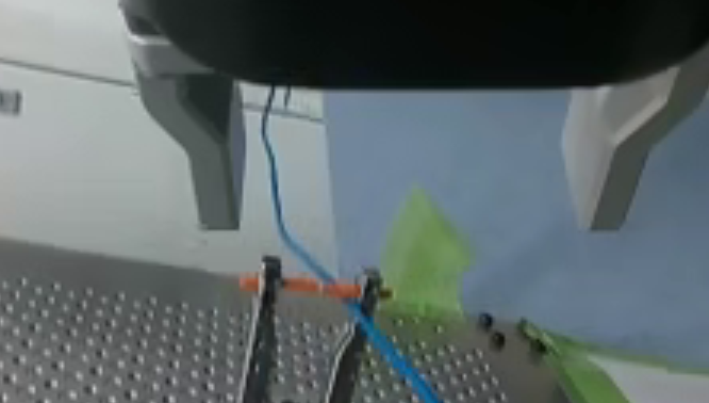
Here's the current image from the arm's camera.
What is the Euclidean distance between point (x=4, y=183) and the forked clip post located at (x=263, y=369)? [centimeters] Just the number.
91.7
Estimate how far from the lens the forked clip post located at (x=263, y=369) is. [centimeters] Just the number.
27.0
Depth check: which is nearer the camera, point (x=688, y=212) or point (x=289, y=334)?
point (x=289, y=334)
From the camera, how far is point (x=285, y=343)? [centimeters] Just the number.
60.4
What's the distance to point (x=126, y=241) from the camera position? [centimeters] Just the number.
114.1
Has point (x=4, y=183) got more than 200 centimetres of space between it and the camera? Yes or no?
No
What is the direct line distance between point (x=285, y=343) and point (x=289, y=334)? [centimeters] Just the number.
1.5
